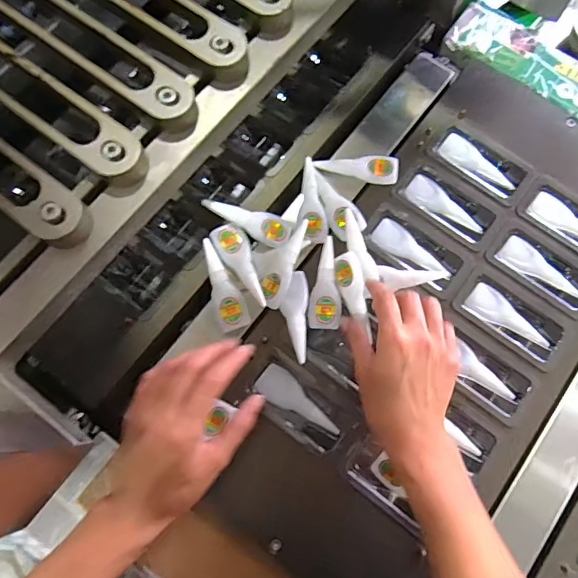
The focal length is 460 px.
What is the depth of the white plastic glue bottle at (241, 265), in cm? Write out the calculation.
Edge pixels: (219, 226), (266, 306)
Real size ≈ 8.6 cm
Size in pixels = √((266 - 219)² + (306 - 226)²) = 93 px
Depth = focal length · real size / size in pixels = 460 · 8.6 / 93 = 42.5 cm
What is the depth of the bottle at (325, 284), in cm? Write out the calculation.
Edge pixels: (327, 235), (324, 329)
Real size ≈ 8.8 cm
Size in pixels = √((327 - 324)² + (329 - 235)²) = 94 px
Depth = focal length · real size / size in pixels = 460 · 8.8 / 94 = 43.1 cm
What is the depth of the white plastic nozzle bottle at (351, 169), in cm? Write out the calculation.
Edge pixels: (313, 164), (398, 171)
Real size ≈ 8.8 cm
Size in pixels = √((398 - 313)² + (171 - 164)²) = 85 px
Depth = focal length · real size / size in pixels = 460 · 8.8 / 85 = 47.6 cm
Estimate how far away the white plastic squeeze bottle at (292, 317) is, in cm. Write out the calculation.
Edge pixels: (303, 271), (299, 363)
Real size ≈ 8.5 cm
Size in pixels = √((303 - 299)² + (363 - 271)²) = 92 px
Depth = focal length · real size / size in pixels = 460 · 8.5 / 92 = 42.5 cm
